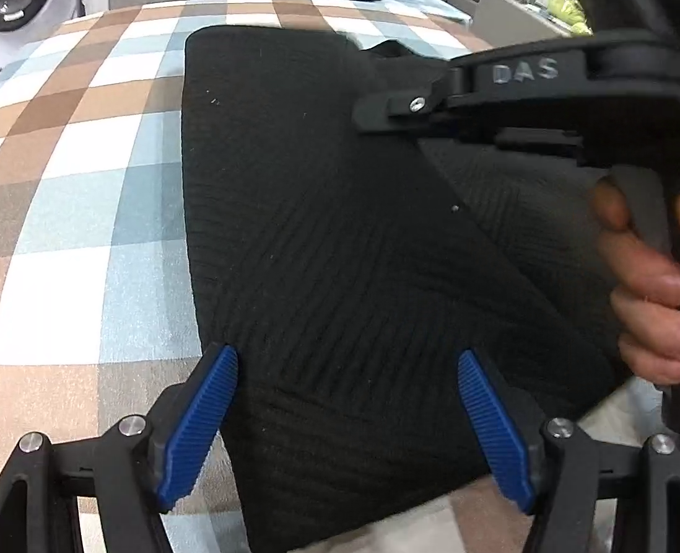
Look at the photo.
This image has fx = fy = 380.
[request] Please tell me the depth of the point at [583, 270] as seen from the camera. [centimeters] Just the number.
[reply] 17.6
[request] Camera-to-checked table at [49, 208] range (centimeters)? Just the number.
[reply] 17.2
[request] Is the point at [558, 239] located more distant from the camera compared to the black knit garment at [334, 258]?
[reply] yes
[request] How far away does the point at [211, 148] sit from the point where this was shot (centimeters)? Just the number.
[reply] 18.5
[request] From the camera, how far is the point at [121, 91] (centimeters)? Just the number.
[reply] 25.0
